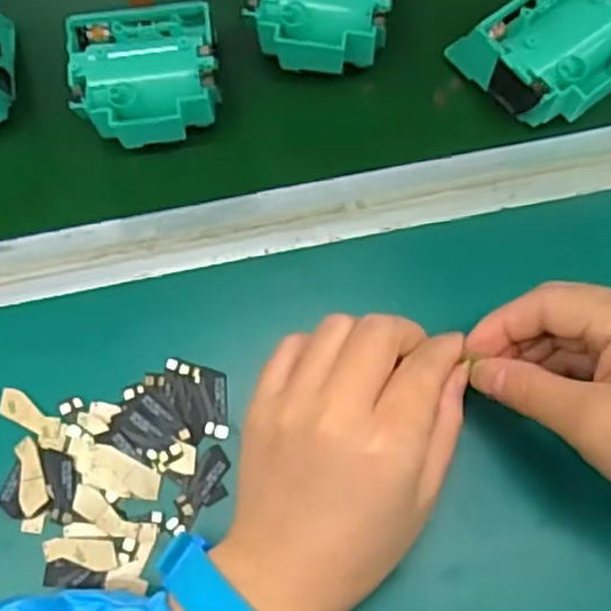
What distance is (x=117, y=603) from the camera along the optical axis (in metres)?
0.29

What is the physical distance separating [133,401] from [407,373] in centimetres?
14.6

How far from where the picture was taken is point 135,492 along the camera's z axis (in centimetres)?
34.8

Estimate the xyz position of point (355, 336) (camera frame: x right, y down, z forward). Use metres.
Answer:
(0.020, 0.014, 0.295)

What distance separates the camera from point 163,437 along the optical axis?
35.8 centimetres

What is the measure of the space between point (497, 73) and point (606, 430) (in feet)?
0.69

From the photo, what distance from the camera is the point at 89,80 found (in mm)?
392

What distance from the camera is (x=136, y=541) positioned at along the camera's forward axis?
34.1 cm

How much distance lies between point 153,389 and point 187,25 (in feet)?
0.62

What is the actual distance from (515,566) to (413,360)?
0.12m

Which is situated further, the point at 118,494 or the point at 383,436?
the point at 118,494

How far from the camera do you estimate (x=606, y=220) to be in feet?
1.29

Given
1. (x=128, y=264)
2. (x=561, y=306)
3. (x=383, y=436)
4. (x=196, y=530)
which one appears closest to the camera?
(x=383, y=436)

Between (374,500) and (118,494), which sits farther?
(118,494)

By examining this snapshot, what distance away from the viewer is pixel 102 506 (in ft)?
1.13

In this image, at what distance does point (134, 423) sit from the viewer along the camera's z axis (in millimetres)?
359

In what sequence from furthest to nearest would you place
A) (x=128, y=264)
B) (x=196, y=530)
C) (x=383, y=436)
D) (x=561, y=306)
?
(x=128, y=264) → (x=196, y=530) → (x=561, y=306) → (x=383, y=436)

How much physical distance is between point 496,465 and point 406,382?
0.10m

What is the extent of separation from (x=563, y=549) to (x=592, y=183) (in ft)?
0.63

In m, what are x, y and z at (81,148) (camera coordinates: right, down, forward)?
(-0.125, -0.086, 0.427)

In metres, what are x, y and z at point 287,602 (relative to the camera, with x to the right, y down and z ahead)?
(-0.007, 0.116, 0.276)

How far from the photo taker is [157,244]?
0.40m

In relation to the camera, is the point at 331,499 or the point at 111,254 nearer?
the point at 331,499
